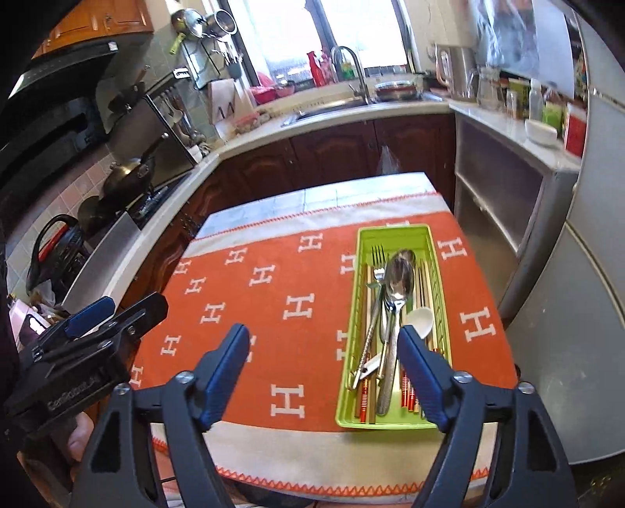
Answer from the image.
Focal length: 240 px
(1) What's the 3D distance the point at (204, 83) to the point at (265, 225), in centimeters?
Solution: 97.2 cm.
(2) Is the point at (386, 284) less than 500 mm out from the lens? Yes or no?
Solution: Yes.
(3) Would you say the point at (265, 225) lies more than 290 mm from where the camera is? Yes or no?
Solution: Yes.
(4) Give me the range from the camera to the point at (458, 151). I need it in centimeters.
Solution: 86.6 cm.
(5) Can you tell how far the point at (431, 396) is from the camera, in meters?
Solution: 0.073 m.
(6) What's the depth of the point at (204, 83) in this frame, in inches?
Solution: 32.5 in.
